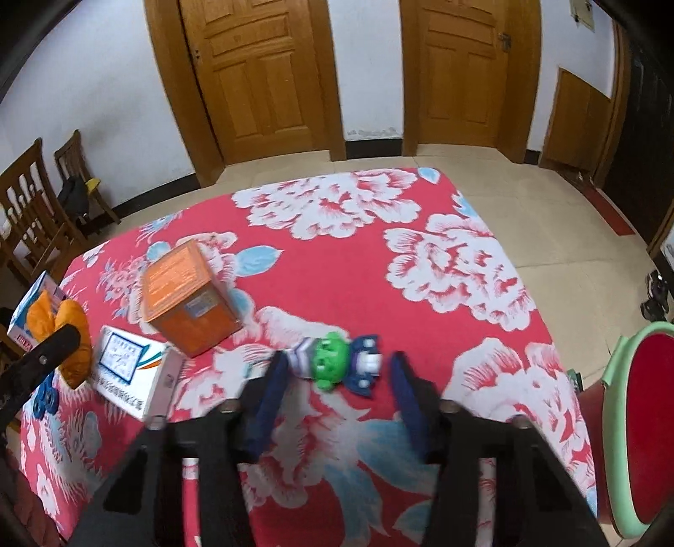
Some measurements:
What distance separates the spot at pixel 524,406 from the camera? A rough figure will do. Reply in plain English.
4in or so.
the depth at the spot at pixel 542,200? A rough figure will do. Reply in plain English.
Approximately 43in.
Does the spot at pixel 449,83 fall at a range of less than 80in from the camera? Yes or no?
yes
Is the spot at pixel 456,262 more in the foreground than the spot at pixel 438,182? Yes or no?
yes
